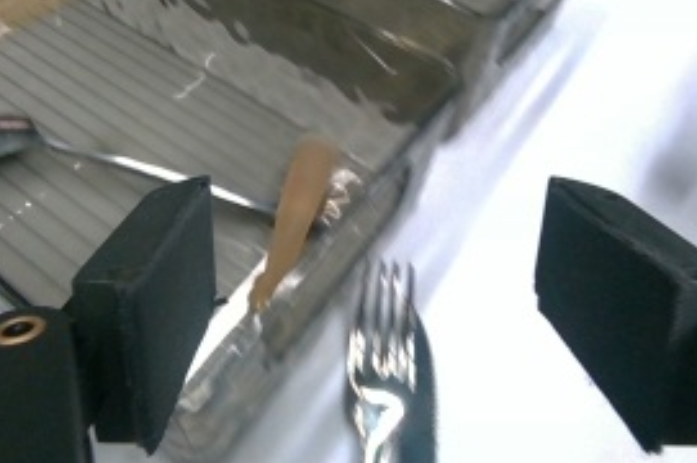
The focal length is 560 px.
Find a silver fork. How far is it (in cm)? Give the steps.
Pixel: (381, 366)
Edges: (348, 375), (415, 375)
Span in pixels = 415 - 348 = 67 px
Real span ≈ 2.6 cm
Depth = focal length * real span / span in pixels = 560 * 2.6 / 67 = 21.7 cm
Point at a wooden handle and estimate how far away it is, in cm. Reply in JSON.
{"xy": [317, 155], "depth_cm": 26.3}
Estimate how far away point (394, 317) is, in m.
0.23
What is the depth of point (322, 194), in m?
0.25
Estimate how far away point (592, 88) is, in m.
0.32
